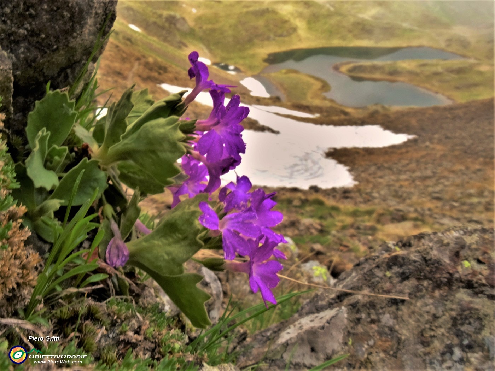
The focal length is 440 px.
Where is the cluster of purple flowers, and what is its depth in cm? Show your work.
Pixel: (235, 198)
Edges: (191, 53), (265, 302)
Apparent size = √((265 − 191)² + (302 − 53)²) = 260 px
Physical size ≈ 12.1 cm
Depth = focal length × physical size / apparent size = 440 × 12.1 / 260 = 20.5 cm
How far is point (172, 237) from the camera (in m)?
0.204
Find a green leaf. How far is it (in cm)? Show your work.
Pixel: (173, 256)
Edges: (168, 212), (193, 324)
Apparent size = √((193 − 168)² + (324 − 212)²) = 115 px
Physical size ≈ 5.4 cm
Depth = focal length × physical size / apparent size = 440 × 5.4 / 115 = 20.7 cm
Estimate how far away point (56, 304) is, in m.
0.179
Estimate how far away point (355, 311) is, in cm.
25.6
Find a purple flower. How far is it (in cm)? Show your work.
Pixel: (260, 268)
Edges: (250, 239), (270, 302)
Apparent size = √((270 − 250)² + (302 − 239)²) = 66 px
Physical size ≈ 3.0 cm
Depth = focal length × physical size / apparent size = 440 × 3.0 / 66 = 20.0 cm
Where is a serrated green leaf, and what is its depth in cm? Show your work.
Pixel: (152, 149)
Edges: (104, 160), (184, 144)
Apparent size = √((184 − 104)² + (160 − 144)²) = 82 px
Physical size ≈ 3.9 cm
Depth = focal length × physical size / apparent size = 440 × 3.9 / 82 = 20.9 cm
